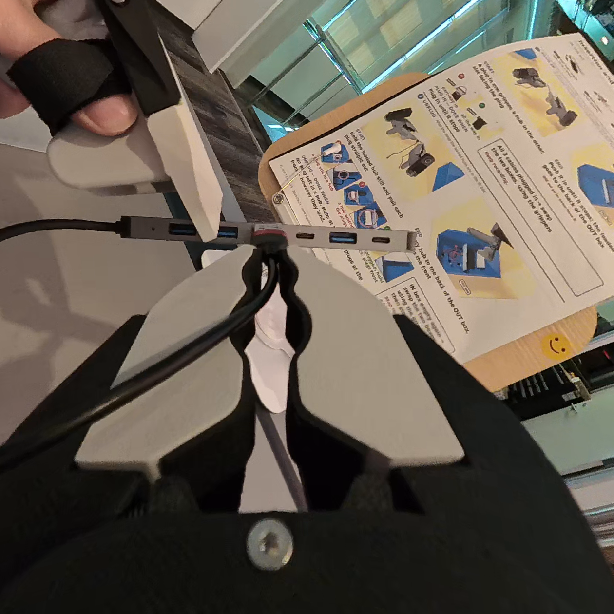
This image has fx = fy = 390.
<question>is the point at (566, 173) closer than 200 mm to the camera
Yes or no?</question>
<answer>No</answer>
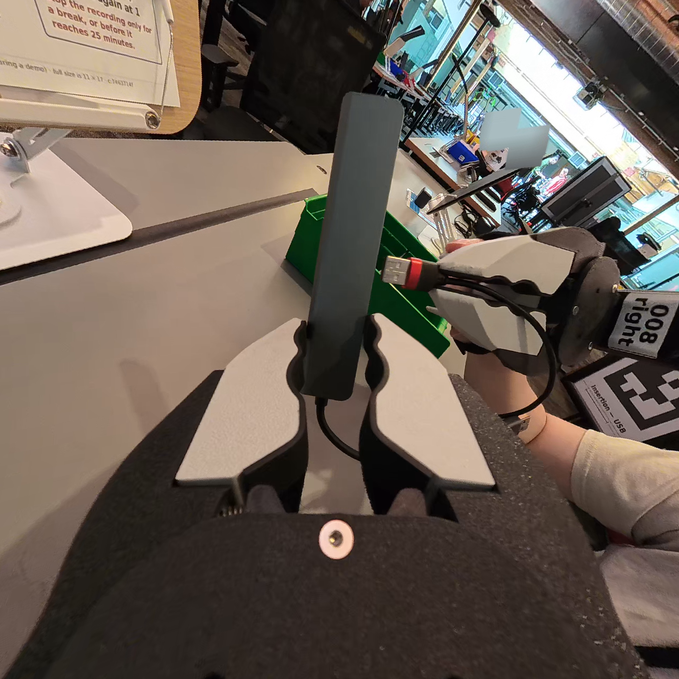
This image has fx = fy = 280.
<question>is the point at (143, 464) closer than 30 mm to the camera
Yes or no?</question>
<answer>No</answer>
